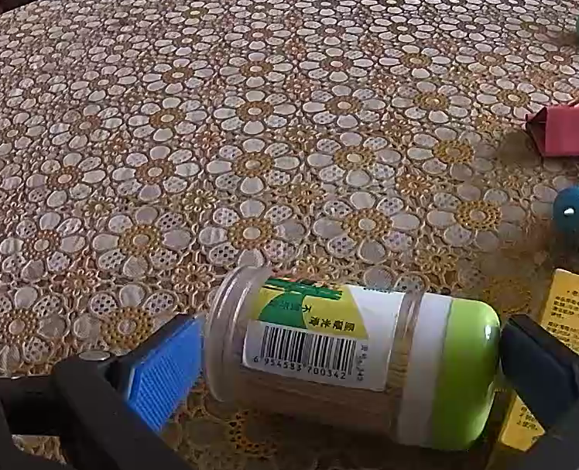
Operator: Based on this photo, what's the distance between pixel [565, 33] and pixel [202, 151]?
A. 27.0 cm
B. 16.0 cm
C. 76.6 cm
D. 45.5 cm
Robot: A.
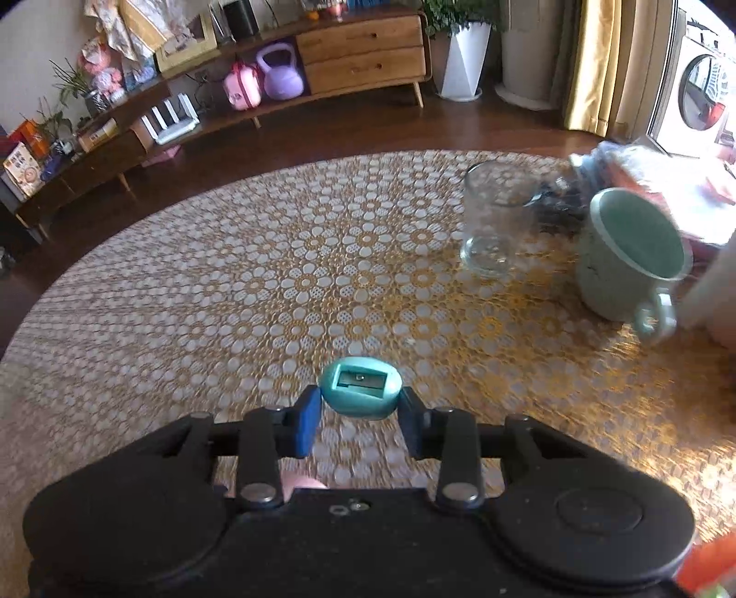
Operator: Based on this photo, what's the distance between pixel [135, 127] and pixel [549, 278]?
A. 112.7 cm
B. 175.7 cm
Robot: B.
